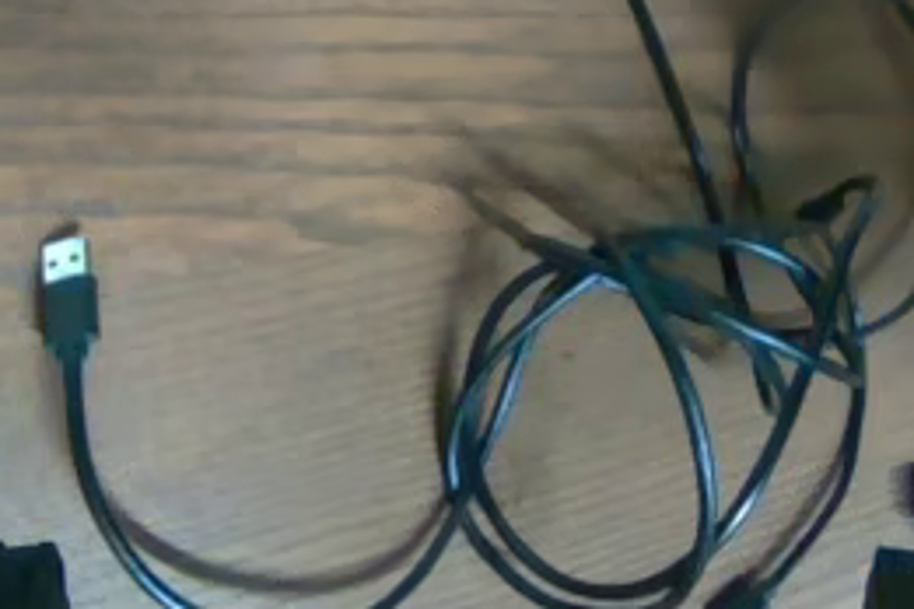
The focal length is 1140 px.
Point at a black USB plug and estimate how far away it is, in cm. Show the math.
Position in the image: (64, 260)
Edge pixels: (70, 236), (70, 358)
Size in pixels = 358 - 236 = 122 px
Real size ≈ 3.3 cm
Depth = focal length × real size / size in pixels = 1140 × 3.3 / 122 = 30.8 cm
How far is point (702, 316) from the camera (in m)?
0.382
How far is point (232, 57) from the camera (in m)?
0.343
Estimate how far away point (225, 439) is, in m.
0.318
